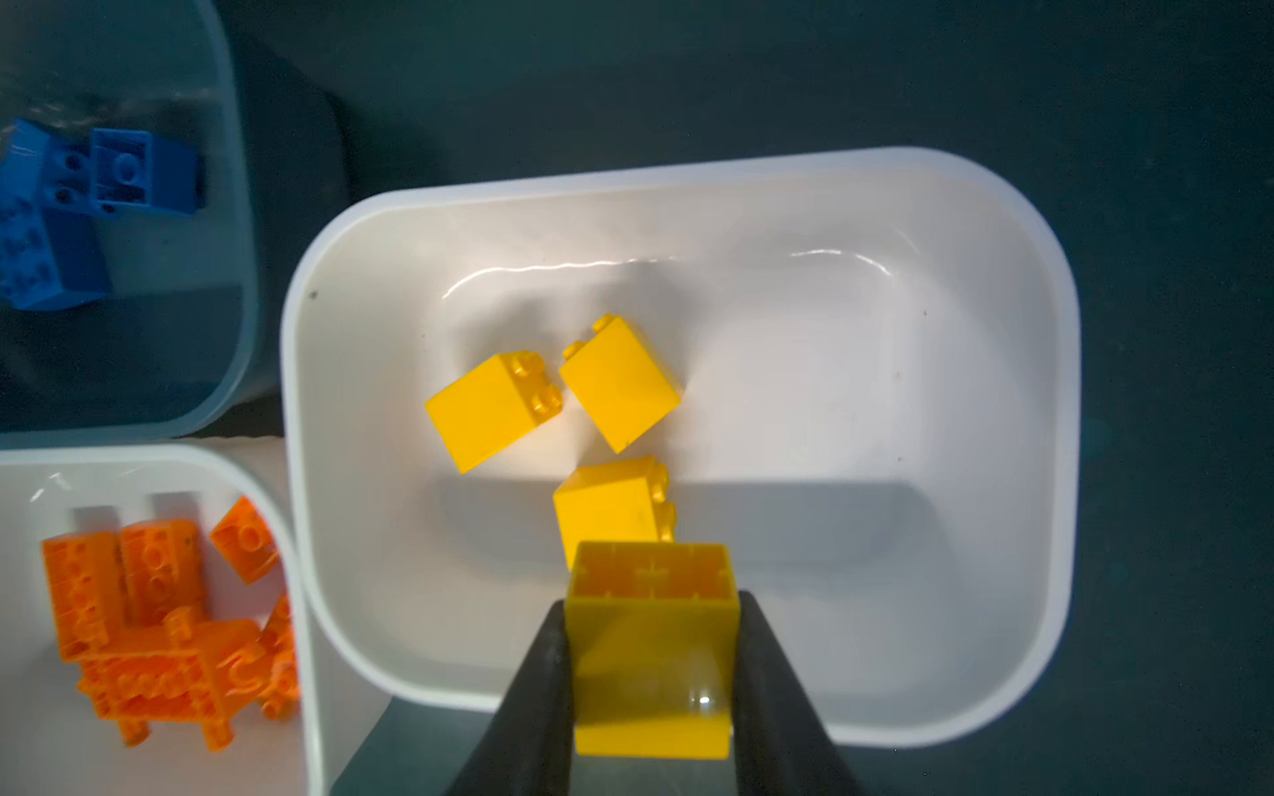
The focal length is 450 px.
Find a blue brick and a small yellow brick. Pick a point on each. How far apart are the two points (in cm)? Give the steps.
Blue brick: pixel (143, 167), depth ≈ 20.4 cm
Small yellow brick: pixel (626, 388), depth ≈ 16.9 cm
Difference in the image plane ≈ 24.2 cm
Depth difference = 20.4 − 16.9 = 3.5 cm
Total distance = √(difference in the image plane² + depth difference²) = √(24.2² + 3.5²) = 24.5 cm
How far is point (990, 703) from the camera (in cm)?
13.0
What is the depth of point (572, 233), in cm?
16.9
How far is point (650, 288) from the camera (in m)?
0.194
